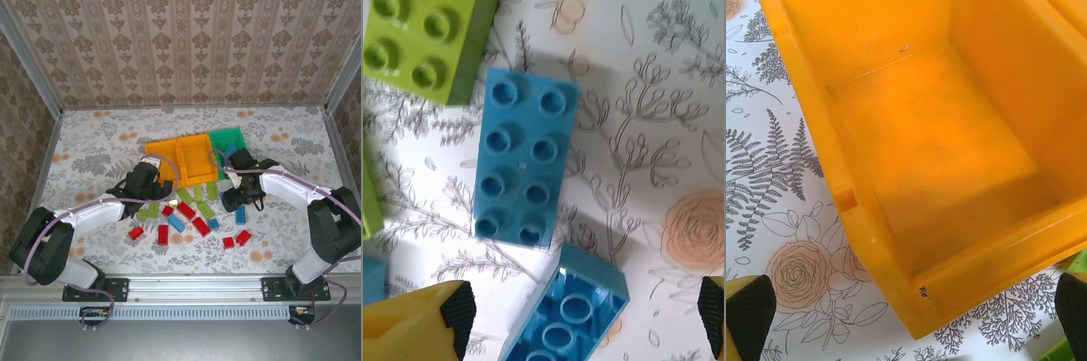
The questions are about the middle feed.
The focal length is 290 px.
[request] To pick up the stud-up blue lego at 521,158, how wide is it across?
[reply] Close to 3 cm.
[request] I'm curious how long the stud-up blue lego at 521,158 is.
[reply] It comes to about 6 cm.
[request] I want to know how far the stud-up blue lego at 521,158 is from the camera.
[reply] 10 cm or so.
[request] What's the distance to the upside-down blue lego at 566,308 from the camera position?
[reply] Close to 12 cm.
